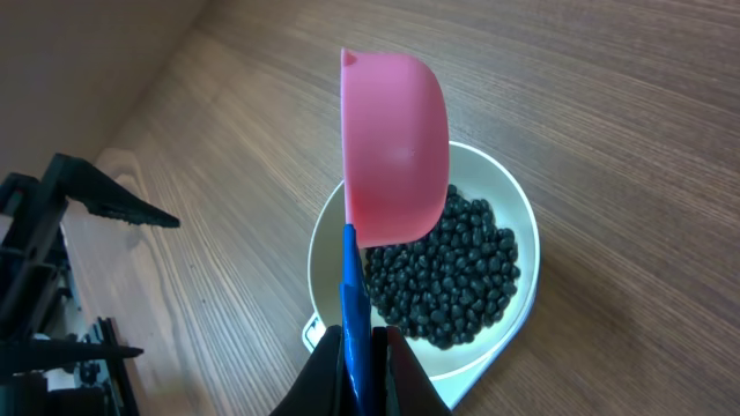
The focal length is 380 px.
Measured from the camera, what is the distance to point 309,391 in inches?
2.45

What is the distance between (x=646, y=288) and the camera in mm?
267

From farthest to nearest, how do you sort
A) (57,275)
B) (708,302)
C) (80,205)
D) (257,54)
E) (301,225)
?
(80,205) → (257,54) → (301,225) → (57,275) → (708,302)

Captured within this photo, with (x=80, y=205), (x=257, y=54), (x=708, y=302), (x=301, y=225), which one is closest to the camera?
(x=708, y=302)

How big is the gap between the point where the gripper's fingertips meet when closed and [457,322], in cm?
20.1

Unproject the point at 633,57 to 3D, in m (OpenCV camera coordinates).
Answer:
(0.232, -0.131, 0.323)

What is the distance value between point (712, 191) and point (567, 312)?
0.134m

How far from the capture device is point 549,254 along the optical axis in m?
0.306

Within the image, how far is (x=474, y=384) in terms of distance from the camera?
0.303 metres

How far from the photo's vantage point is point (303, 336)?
1.246ft

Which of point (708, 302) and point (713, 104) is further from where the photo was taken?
point (713, 104)

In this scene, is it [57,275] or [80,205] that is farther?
[80,205]

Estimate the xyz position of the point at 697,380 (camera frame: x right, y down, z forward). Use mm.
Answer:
(213, 112, 239)

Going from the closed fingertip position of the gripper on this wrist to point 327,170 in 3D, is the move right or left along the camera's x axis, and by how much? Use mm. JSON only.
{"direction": "left", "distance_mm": 47}

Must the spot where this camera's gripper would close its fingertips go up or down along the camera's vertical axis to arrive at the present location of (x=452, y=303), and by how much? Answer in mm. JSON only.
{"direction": "down", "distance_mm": 37}

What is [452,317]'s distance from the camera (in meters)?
0.283

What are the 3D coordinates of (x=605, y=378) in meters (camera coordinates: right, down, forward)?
(0.169, 0.121, 0.263)

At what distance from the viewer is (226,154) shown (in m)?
0.576

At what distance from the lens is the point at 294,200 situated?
18.57 inches

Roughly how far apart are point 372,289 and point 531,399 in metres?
0.146

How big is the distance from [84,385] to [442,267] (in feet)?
1.779

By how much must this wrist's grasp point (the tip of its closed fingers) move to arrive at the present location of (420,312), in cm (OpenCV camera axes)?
(4.2, 4.7, 19.5)

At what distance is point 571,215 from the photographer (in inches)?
12.09

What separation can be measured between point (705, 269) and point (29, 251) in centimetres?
44.8

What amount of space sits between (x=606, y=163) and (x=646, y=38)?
12.1 centimetres

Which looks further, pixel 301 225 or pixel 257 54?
pixel 257 54
